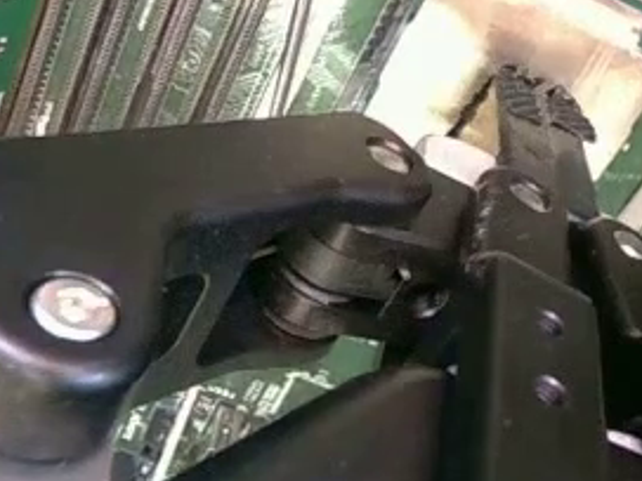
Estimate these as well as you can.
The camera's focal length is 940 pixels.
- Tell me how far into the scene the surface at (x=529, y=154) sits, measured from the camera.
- 13.4 cm
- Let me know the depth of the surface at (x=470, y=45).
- 15.3 cm
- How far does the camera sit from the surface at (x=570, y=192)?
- 13.2 cm
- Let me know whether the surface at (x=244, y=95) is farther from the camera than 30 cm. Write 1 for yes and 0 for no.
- 0
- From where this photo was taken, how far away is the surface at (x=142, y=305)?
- 7.6 cm
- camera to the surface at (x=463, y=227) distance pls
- 11.6 cm
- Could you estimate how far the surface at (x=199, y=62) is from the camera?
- 16.8 cm
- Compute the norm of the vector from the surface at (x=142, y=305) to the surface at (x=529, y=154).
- 7.5 cm
